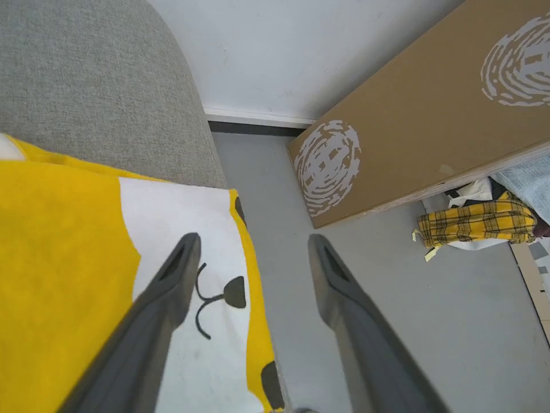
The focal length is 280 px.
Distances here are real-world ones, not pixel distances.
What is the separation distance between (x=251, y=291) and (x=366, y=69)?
0.593 metres

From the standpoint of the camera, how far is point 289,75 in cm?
55.2

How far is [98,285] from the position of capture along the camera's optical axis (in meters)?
0.112

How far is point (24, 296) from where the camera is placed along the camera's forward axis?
0.093 metres

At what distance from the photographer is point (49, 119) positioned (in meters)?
0.145

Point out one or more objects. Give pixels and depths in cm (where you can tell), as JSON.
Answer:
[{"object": "pale blue cloth", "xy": [547, 183]}, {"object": "grey woven cloth-covered table", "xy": [61, 74], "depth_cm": 15.9}, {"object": "grey floor", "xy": [405, 321], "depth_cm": 82.7}, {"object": "yellow plaid cloth", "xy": [479, 221]}]

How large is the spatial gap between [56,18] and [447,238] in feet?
3.475

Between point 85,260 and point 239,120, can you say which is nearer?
point 85,260

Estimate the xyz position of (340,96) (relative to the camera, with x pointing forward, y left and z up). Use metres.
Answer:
(0.683, -0.155, 0.264)

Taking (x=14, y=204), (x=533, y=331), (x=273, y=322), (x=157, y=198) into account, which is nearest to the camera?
(x=14, y=204)

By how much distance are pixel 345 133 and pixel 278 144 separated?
0.195 m

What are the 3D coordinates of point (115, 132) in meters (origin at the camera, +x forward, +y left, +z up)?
(0.168, 0.100, 0.046)

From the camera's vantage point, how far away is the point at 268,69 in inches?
20.34

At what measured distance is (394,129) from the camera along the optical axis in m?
0.552

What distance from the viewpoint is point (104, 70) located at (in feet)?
0.591

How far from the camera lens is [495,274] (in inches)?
44.37

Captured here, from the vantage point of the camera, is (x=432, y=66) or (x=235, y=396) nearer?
(x=235, y=396)

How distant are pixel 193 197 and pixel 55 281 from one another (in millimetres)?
84
